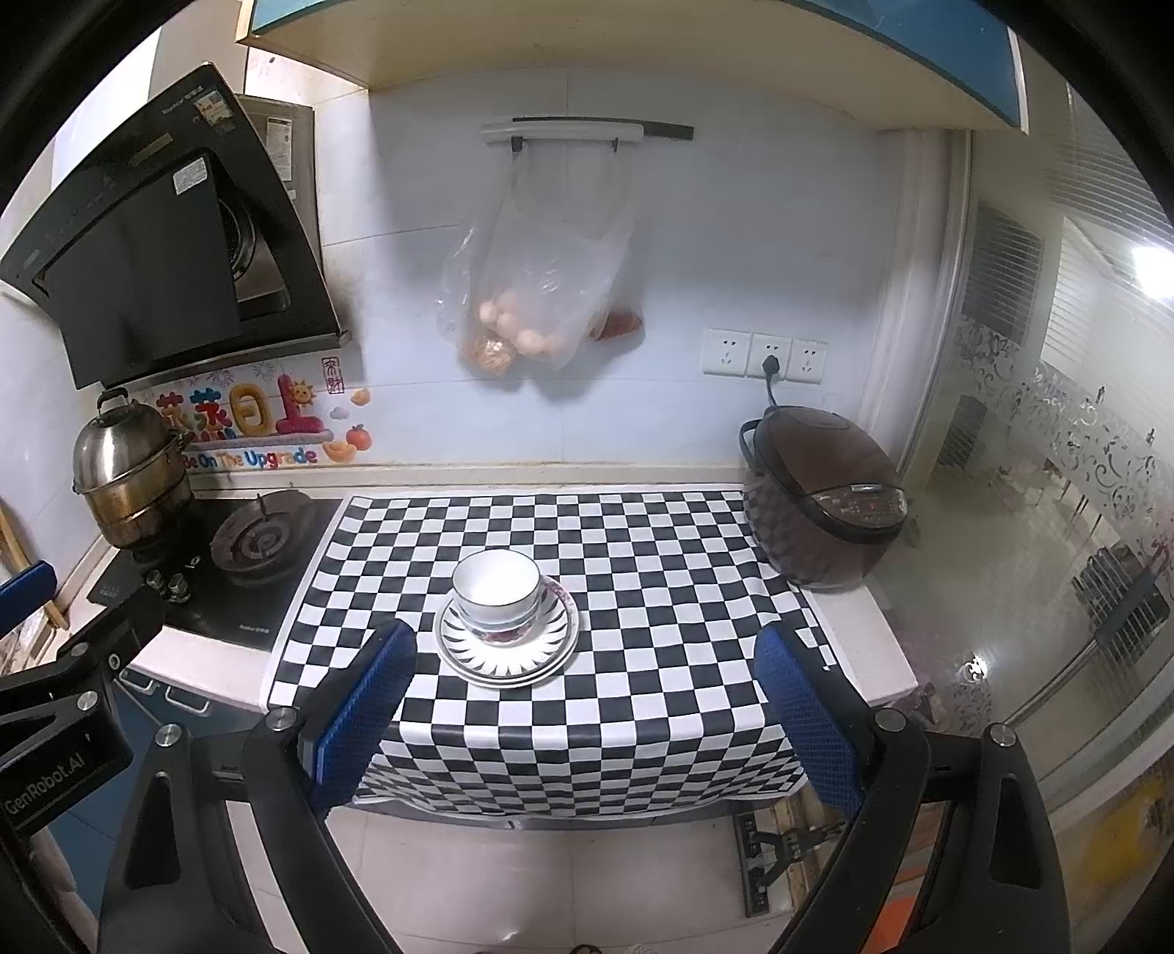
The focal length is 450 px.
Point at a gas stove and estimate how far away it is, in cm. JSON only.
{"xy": [230, 568], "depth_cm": 63.5}
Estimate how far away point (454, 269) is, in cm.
59.2
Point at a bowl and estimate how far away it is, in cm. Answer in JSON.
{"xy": [495, 584], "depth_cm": 54.0}
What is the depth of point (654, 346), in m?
0.774
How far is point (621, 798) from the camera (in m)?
0.616
